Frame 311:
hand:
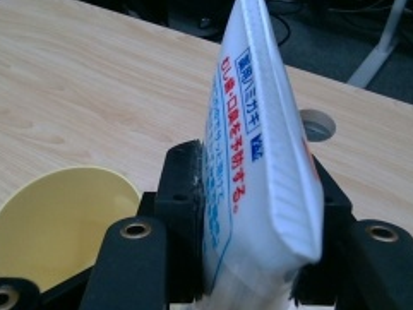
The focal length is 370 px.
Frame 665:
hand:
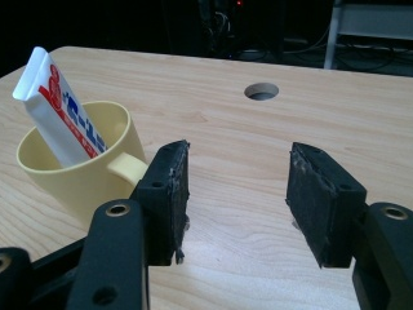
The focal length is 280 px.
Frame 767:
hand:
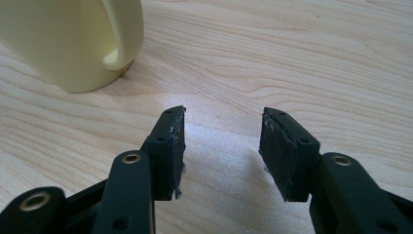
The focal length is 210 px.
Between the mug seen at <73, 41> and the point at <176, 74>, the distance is 6.4 centimeters.
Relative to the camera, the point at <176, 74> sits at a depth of 15.2 centimeters.
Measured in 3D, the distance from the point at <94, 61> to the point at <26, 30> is 3.4 centimeters.
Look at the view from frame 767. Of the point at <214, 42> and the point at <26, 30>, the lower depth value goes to the point at <26, 30>.
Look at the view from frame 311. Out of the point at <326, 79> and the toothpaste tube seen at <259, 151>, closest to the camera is the toothpaste tube seen at <259, 151>.
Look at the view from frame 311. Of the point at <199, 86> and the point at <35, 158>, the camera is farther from the point at <199, 86>.
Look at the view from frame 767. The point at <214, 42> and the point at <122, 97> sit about 8.3 centimeters from each other.
